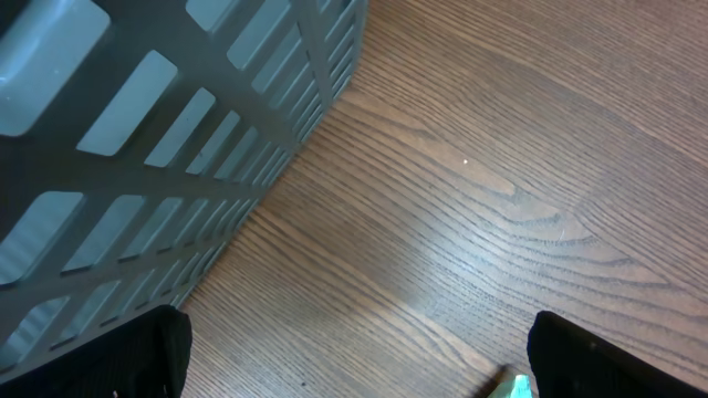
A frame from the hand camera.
Q1. Find: distance between gripper tips and the grey slotted basket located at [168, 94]. Use a full sentence.
A1. The grey slotted basket lies roughly 0.080 m from the fingertips.

